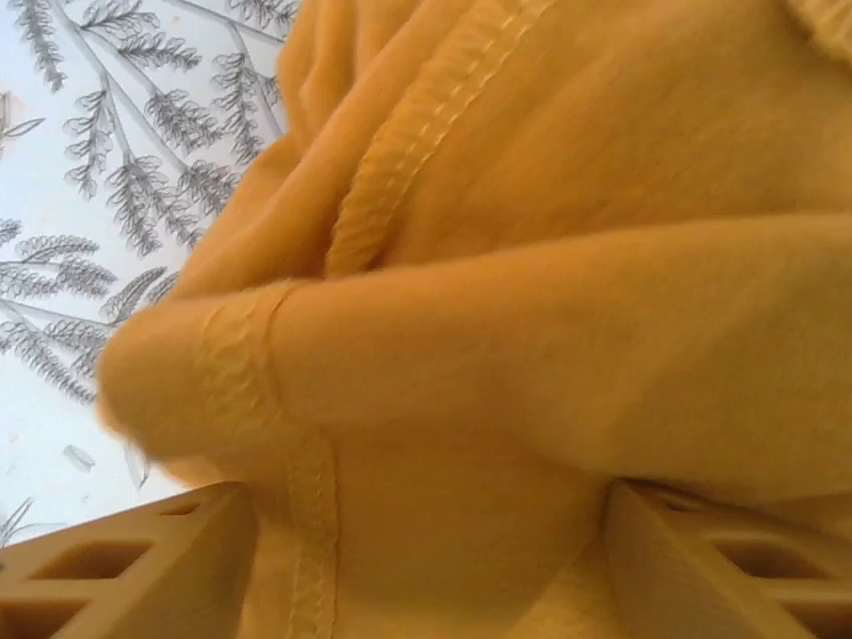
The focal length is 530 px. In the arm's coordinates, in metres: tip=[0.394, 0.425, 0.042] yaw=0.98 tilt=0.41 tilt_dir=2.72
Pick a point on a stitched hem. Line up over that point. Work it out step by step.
Stitched hem: at (471, 56)
Where the gripper would land: (430, 509)
Gap right in the image: about 0.008 m
Gap up in the image: about 0.068 m
Image right, in the arm's axes = (cos(yaw), sin(yaw)) = (cos(0.98), sin(0.98)) = (0.557, 0.830)
Image up, in the arm's axes = (-sin(yaw), cos(yaw)) = (-0.830, 0.557)
Move = gap right * image right + gap up * image up = 0.008 * (0.557, 0.830) + 0.068 * (-0.830, 0.557) = (-0.052, 0.045) m
Target = tip + move = (0.394, 0.425) + (-0.052, 0.045) = (0.342, 0.470) m
Distance to move = sqrt((-0.052)^2 + 0.045^2) = 0.069 m
Lined up already (within 0.02 m)? 0.069 >= 0.02, so no
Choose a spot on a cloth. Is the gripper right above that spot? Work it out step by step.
Cloth: at (530, 265)
Where the gripper would land: (430, 509)
Gap right in the image: about 0.015 m
Gap up in the image: about 0.042 m
Image right, in the arm's axes = (cos(yaw), sin(yaw)) = (cos(0.98), sin(0.98)) = (0.557, 0.830)
Image up, in the arm's axes = (-sin(yaw), cos(yaw)) = (-0.830, 0.557)
Move = gap right * image right + gap up * image up = 0.015 * (0.557, 0.830) + 0.042 * (-0.830, 0.557) = (-0.027, 0.036) m
Target = tip + move = (0.394, 0.425) + (-0.027, 0.036) = (0.367, 0.461) m
Distance to move = sqrt((-0.027)^2 + 0.036^2) = 0.045 m
Lined up (within 0.02 m)? 0.045 >= 0.02, so no
